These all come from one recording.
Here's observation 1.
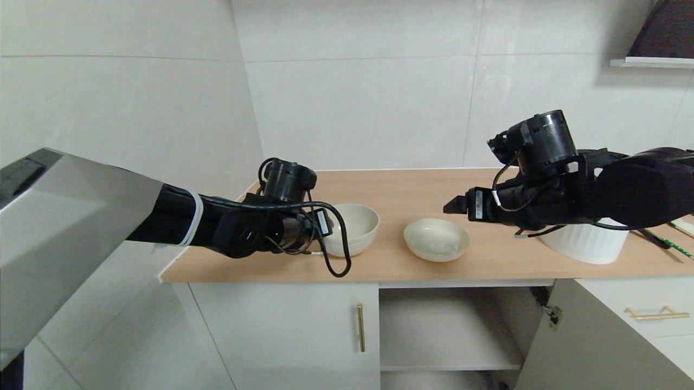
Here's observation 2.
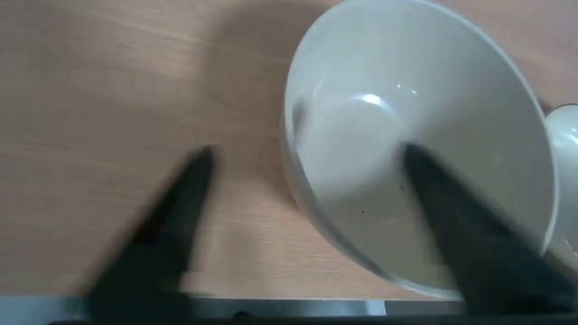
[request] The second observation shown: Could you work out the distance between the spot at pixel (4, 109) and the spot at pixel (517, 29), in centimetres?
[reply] 35.1 cm
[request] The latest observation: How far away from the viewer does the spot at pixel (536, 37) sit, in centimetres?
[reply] 25.0 cm
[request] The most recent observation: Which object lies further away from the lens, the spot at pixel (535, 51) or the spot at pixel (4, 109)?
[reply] the spot at pixel (535, 51)
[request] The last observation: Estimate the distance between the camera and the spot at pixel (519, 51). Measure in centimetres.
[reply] 23.5 cm
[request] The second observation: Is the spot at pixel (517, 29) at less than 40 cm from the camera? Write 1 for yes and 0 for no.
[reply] 1
